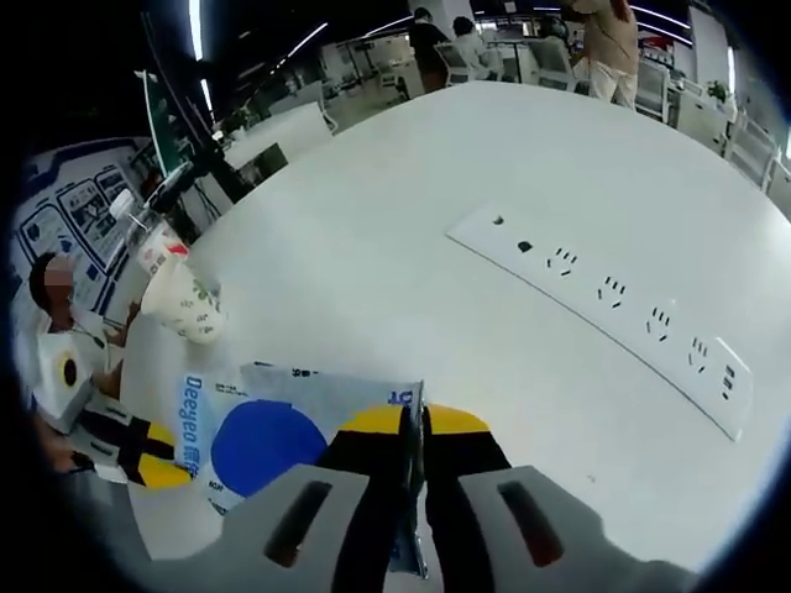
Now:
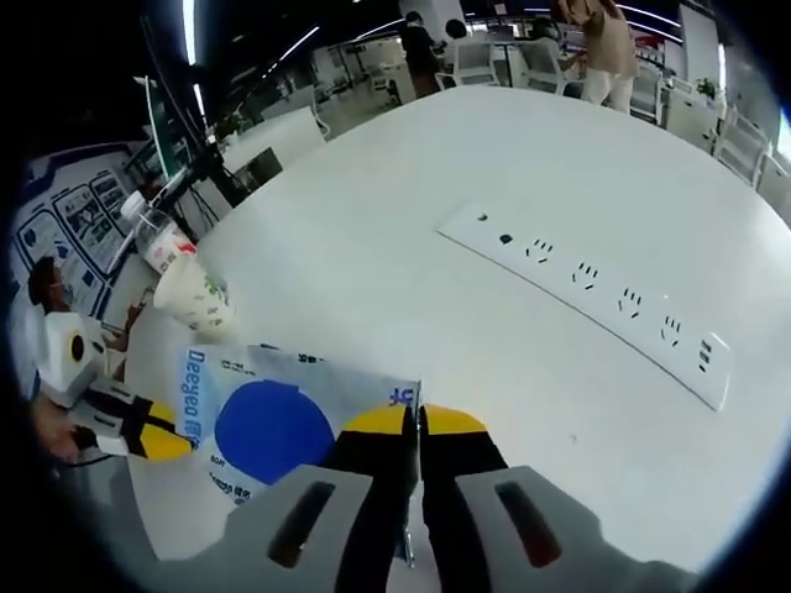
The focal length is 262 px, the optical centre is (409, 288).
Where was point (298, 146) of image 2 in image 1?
[304, 141]
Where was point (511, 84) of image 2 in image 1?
[520, 81]
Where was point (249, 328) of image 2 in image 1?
[244, 333]
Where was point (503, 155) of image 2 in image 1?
[517, 152]
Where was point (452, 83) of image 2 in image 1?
[461, 79]
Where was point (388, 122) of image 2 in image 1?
[396, 118]
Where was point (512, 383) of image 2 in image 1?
[525, 415]
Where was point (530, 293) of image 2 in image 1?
[549, 310]
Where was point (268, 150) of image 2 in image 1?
[275, 145]
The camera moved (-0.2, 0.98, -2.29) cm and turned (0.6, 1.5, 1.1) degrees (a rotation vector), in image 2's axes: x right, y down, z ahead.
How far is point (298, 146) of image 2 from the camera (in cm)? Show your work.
Match in image 1: (304, 141)
Lens distortion: too large to triangulate
Estimated depth ≈ 156.2 cm
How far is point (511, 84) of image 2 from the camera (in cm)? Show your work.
Match in image 1: (520, 81)
Lens distortion: too large to triangulate
Estimated depth ≈ 227.2 cm
